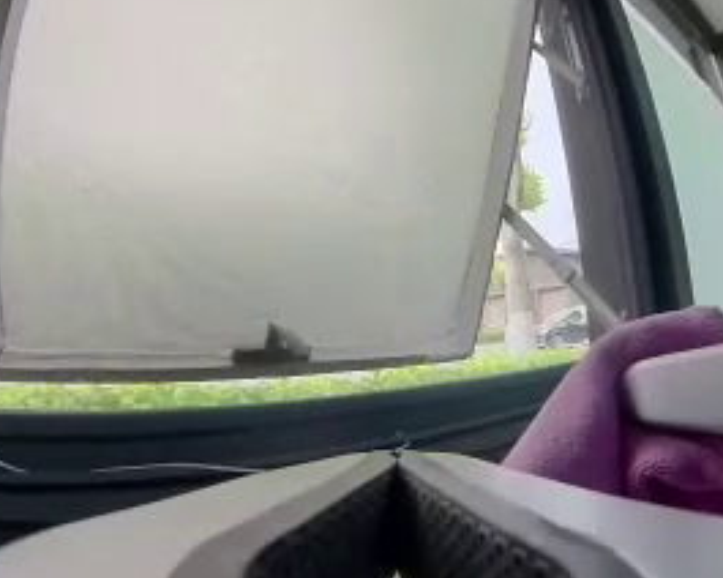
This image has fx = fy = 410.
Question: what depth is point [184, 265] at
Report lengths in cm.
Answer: The camera is separated from point [184, 265] by 49.6 cm.

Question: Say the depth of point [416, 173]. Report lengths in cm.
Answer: The range from the camera to point [416, 173] is 60.4 cm.

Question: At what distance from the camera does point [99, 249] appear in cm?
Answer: Looking through the camera, point [99, 249] is about 44.8 cm away.

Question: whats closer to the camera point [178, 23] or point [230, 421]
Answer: Between point [178, 23] and point [230, 421], the one that comes first in depth is point [230, 421].

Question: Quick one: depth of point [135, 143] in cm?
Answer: From the lens, point [135, 143] is about 43.7 cm away.

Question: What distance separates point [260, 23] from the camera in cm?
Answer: The camera is separated from point [260, 23] by 46.0 cm.

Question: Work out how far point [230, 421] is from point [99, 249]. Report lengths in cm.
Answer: Point [230, 421] and point [99, 249] sit about 35.2 cm from each other.

